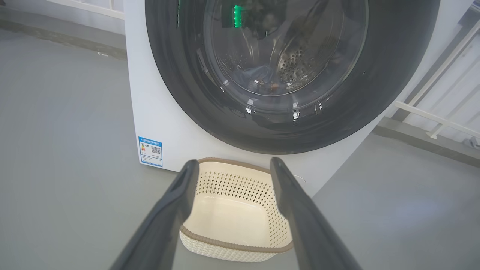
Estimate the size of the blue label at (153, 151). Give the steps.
Actual span ≈ 6.9 cm
Edge pixels: (139, 152), (162, 151)
Span in pixels = √((162 - 139)² + (152 - 151)²) = 23 px
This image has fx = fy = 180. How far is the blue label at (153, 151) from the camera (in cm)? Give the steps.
Distance from the camera = focal length × actual span / span in pixels = 180 × 6.9 / 23 = 54.0 cm
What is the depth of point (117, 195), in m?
0.484
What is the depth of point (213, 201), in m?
0.546
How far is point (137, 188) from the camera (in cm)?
51.4
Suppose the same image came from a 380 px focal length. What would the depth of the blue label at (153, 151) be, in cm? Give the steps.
Distance from the camera = focal length × actual span / span in pixels = 380 × 6.9 / 23 = 114.0 cm
